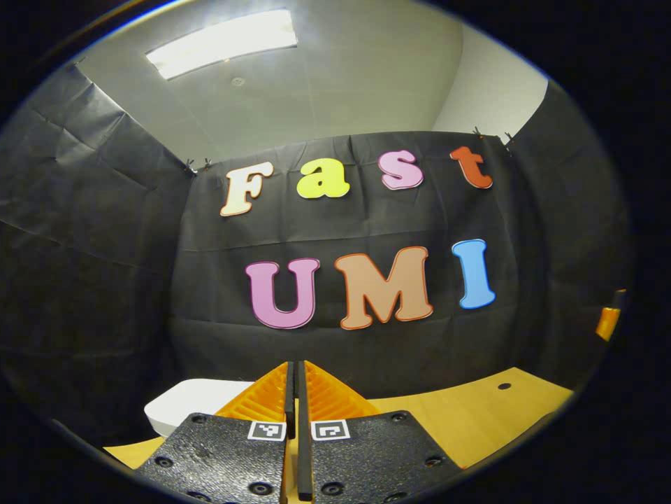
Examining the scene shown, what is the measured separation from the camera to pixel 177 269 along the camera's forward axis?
832 mm

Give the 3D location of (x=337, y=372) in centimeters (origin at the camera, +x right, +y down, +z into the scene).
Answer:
(2.6, 50.3, 71.3)

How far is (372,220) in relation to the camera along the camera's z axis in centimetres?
81.9

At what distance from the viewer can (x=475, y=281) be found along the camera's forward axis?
696 millimetres

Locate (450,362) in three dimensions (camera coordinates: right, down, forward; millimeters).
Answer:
(464, 465, 669)

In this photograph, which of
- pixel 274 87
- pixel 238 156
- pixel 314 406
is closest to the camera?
pixel 314 406

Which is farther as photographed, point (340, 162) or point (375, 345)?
point (340, 162)

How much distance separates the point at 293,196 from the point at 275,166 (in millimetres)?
225

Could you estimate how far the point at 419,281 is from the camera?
0.746 metres

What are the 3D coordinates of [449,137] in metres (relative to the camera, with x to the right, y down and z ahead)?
(0.587, -0.616, 0.839)

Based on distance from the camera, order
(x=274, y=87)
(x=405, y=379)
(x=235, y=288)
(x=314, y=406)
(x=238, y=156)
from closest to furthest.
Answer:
(x=314, y=406) → (x=405, y=379) → (x=235, y=288) → (x=238, y=156) → (x=274, y=87)

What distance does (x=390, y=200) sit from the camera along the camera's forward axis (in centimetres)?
82.9

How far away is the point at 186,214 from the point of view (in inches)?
36.17

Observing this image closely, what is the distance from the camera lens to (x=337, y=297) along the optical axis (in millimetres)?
776

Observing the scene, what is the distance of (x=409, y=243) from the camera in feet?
2.549

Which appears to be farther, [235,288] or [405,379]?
[235,288]

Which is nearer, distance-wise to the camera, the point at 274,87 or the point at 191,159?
the point at 191,159

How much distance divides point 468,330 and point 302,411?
832mm

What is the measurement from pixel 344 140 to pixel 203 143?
5.482 ft

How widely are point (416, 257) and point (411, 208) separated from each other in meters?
0.212

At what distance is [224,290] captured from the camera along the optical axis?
830 mm

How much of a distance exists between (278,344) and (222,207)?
739 mm

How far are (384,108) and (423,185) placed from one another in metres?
1.284
